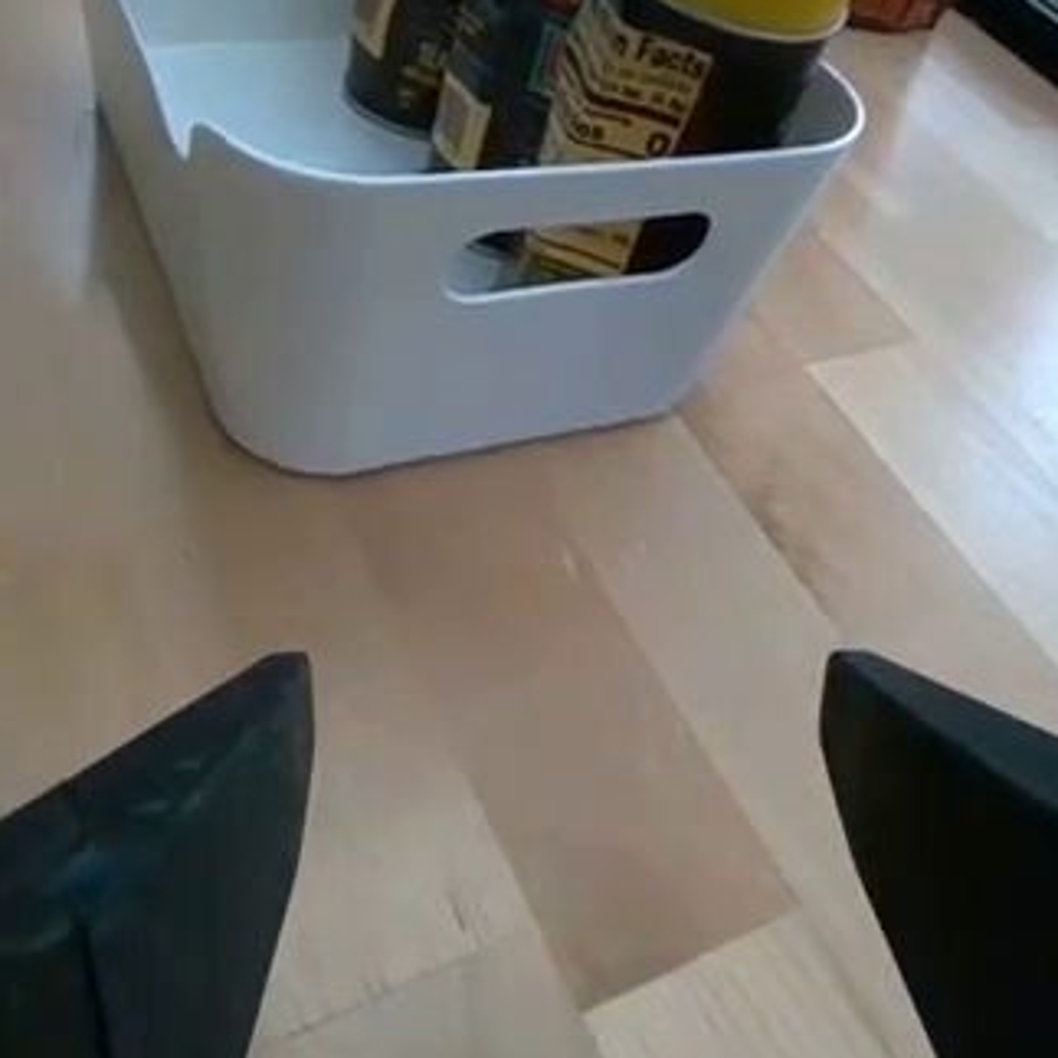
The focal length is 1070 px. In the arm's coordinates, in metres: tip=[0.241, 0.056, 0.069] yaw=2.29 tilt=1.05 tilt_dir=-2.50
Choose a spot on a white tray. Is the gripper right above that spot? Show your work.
White tray: at (375, 361)
Where the gripper would land: (480, 964)
Offset right in the picture ≈ -0.028 m
Offset up in the picture ≈ 0.096 m
Picture right, in the arm's axes = (cos(yaw), sin(yaw)) = (cos(2.29), sin(2.29)) = (-0.659, 0.752)
Picture up, in the arm's axes = (-sin(yaw), cos(yaw)) = (-0.752, -0.659)
Move = offset right * picture right + offset up * picture up = -0.028 * (-0.659, 0.752) + 0.096 * (-0.752, -0.659) = (-0.054, -0.084) m
New position = tip + move = (0.241, 0.056) + (-0.054, -0.084) = (0.187, -0.028) m
Length of the move = sqrt((-0.054)^2 + (-0.084)^2) = 0.100 m
Lined up (within 0.02 m)? 0.100 >= 0.02, so no
